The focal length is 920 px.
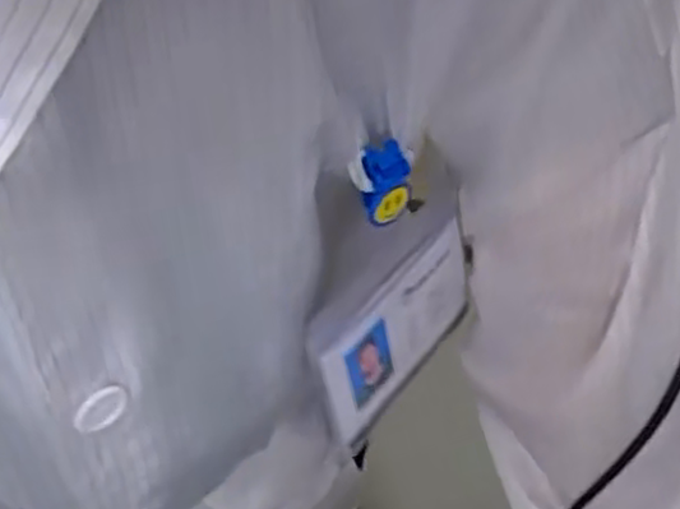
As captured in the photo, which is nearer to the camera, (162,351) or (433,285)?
(162,351)

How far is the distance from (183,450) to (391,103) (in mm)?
172

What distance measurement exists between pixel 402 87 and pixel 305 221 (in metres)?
0.057

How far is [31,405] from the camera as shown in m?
0.300

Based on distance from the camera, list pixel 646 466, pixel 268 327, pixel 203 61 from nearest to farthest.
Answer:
pixel 203 61 < pixel 268 327 < pixel 646 466

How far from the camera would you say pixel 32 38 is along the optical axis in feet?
0.679

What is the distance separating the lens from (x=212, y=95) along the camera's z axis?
0.264 m

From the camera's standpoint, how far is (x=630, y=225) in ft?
1.177

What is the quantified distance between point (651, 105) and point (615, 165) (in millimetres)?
28

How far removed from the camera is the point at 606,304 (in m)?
0.374

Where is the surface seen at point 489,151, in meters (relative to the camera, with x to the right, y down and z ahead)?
(0.052, -0.036, 0.325)

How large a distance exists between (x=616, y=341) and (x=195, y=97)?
0.208m

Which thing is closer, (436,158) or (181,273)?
(181,273)

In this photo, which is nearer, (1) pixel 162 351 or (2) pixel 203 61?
(2) pixel 203 61

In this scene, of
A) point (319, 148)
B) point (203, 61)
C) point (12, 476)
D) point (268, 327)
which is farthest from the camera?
point (268, 327)

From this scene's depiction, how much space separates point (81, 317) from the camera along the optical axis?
29.0 cm

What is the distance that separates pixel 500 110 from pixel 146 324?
14.1 cm

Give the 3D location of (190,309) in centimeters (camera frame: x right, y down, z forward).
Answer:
(-5.2, 1.9, 32.4)

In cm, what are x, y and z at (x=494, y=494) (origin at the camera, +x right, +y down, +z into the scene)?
(23.6, 36.7, 140.1)

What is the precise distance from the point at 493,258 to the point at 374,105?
0.359 ft

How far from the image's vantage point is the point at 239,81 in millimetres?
263

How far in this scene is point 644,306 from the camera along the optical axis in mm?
373

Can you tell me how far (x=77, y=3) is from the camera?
20.6 centimetres
